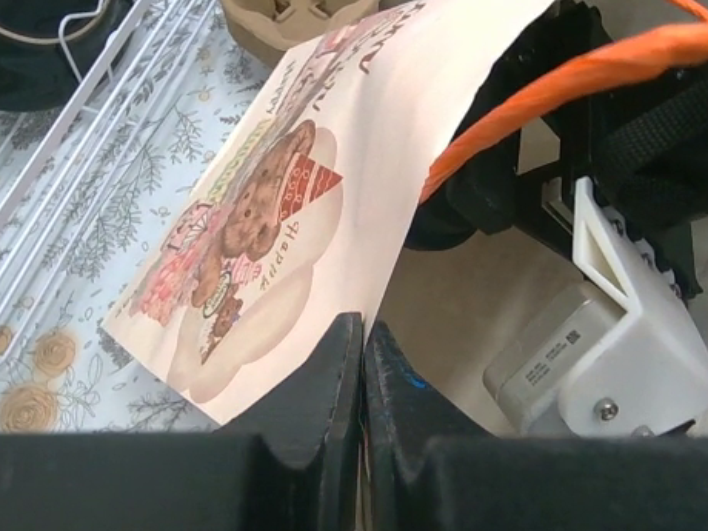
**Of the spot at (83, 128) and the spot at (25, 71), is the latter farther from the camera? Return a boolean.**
False

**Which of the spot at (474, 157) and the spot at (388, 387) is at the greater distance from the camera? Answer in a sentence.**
As for the spot at (474, 157) and the spot at (388, 387), the farther away is the spot at (474, 157).

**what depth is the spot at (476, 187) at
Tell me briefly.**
The spot at (476, 187) is at a depth of 17.2 centimeters.

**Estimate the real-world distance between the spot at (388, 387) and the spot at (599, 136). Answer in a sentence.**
The 3D distance between the spot at (388, 387) and the spot at (599, 136) comes to 12.3 centimeters.

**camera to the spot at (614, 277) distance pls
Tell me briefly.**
The scene depth at the spot at (614, 277) is 15.3 centimeters.

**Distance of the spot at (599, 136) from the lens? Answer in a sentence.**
From the lens, the spot at (599, 136) is about 18.0 centimeters away.

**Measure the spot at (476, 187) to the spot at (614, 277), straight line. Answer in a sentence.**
The distance from the spot at (476, 187) to the spot at (614, 277) is 4.5 centimeters.

